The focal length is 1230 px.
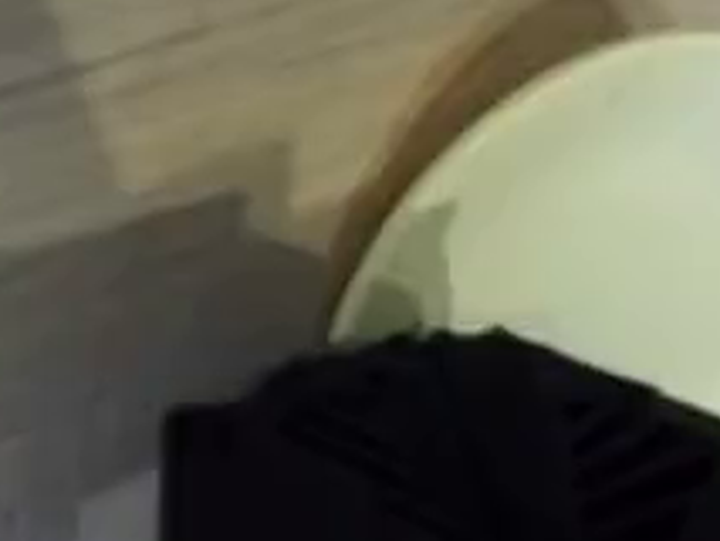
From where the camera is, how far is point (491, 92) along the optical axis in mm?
188

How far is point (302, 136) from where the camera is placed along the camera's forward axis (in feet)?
0.578

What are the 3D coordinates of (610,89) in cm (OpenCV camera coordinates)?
(3.7, -2.8, 20.0)

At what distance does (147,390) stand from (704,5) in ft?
0.465

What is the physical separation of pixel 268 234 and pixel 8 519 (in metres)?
0.055

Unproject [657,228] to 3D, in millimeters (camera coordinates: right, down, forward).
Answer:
(47, -7, 214)

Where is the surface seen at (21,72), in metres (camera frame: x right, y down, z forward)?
(-0.038, -0.022, 0.133)

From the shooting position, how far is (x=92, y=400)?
16.6cm

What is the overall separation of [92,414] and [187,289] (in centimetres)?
2.2

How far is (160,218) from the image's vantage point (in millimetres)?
161

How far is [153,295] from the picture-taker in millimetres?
166

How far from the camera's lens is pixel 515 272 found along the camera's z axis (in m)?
0.205

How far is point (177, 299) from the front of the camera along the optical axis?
17.1 centimetres

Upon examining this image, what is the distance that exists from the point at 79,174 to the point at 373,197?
0.178 ft

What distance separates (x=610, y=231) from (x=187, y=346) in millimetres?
75

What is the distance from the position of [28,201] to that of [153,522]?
0.067 metres

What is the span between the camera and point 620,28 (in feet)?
0.768

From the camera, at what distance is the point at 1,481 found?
0.159 meters
